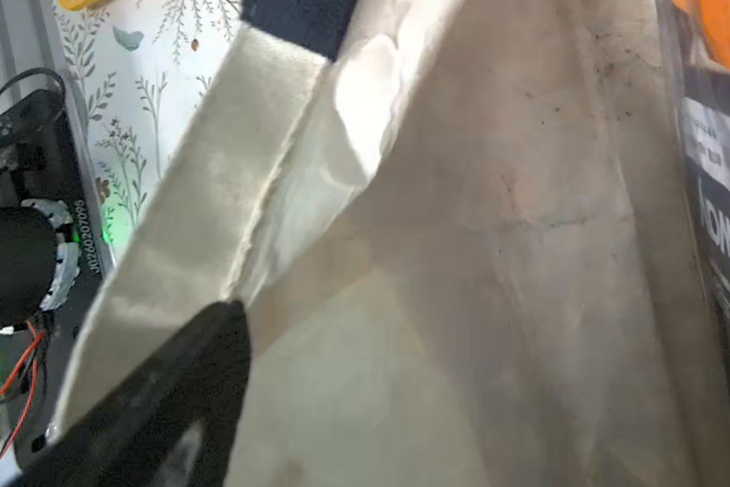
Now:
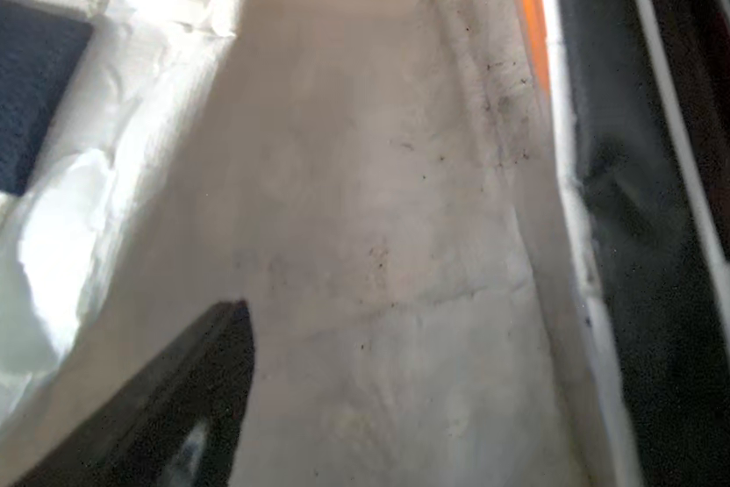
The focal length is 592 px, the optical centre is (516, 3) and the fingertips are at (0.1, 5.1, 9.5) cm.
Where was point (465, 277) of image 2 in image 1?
[579, 206]
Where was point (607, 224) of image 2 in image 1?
out of view
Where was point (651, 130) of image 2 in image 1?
out of view
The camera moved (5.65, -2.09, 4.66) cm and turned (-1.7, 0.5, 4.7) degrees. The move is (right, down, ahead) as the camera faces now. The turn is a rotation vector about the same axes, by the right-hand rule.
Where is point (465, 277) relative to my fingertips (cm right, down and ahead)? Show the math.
Same point in image 1: (579, 206)
Lens distortion: small
With the camera's turn undone = (579, 206) rotated by (1.7, -0.5, -4.7) degrees = (589, 181)
Shift in x = 589 − 465 = 124 px
Pixels from centre = 589 − 516 = 73 px
Depth = (focal length × move right − pixels from centre × move ahead) ÷ shift = (592 × 5.65 − 73 × 4.66) ÷ 124 = (3344.8 − 340.18) ÷ 124 = 3004.62 ÷ 124 = 24.2 cm
Right of the camera ≈ -2.1 cm
Down from the camera ≈ 10.5 cm
Offset = (right, down, depth) − fingertips = (-2.1, 10.5, 24.2) − (0.1, 5.1, 9.5) = (-2.2, 5.4, 14.7) cm
Would closing now pinch that exact spot? no
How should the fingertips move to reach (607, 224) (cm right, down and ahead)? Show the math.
Same point in image 1: out of view, so can't triangulate
Depth by eye ≈ 8.7 cm
Right of the camera ≈ 1.3 cm
Down from the camera ≈ 3.0 cm
Offset = (right, down, depth) − fingertips = (1.3, 3.0, 8.7) − (0.1, 5.1, 9.5) = (1.2, -2.1, -0.8) cm
Would closing now pinch that exact spot? no
